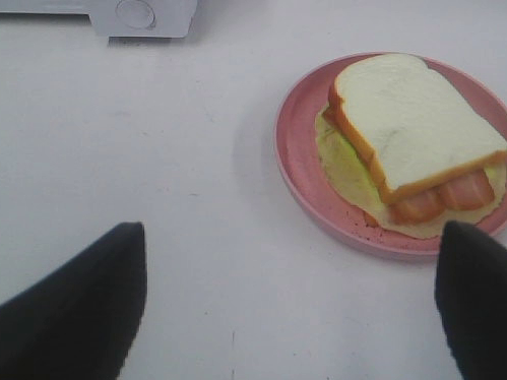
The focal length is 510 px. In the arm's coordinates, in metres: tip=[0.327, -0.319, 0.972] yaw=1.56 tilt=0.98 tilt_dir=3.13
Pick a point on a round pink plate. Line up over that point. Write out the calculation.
Round pink plate: at (298, 151)
Where the gripper would land: below the picture
Offset right in the picture ≈ 0.013 m
Offset up in the picture ≈ 0.192 m
Picture right, in the arm's axes = (cos(yaw), sin(yaw)) = (cos(1.56), sin(1.56)) = (0.011, 1.000)
Picture up, in the arm's axes = (-sin(yaw), cos(yaw)) = (-1.000, 0.011)
Move = offset right × picture right + offset up × picture up = 0.013 × (0.011, 1.000) + 0.192 × (-1.000, 0.011) = (-0.192, 0.015) m
Target = tip + move = (0.327, -0.319) + (-0.192, 0.015) = (0.135, -0.304) m
Length of the move = √((-0.192)² + 0.015²) = 0.193 m
Lined up before the move (within 0.02 m)? 0.193 ≥ 0.02, so no
